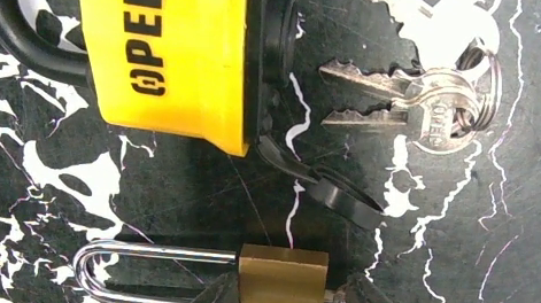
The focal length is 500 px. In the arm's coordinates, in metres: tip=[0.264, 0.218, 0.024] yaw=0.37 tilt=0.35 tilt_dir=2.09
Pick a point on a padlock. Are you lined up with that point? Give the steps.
Padlock: at (284, 294)
Where the gripper would land: (290, 283)
Error right in the image ≈ -0.002 m
Error up in the image ≈ -0.002 m
Image right, in the arm's axes = (cos(yaw), sin(yaw)) = (cos(0.37), sin(0.37)) = (0.932, 0.362)
Image up, in the arm's axes = (-sin(yaw), cos(yaw)) = (-0.362, 0.932)
Move = error right · image right + error up · image up = -0.002 · (0.932, 0.362) + (-0.002) · (-0.362, 0.932) = (-0.001, -0.003) m
Target = tip + move = (0.264, 0.218) + (-0.001, -0.003) = (0.263, 0.215) m
Distance to move = √((-0.001)² + (-0.003)²) = 0.003 m
Lined up (within 0.02 m)? 0.003 < 0.02, so yes
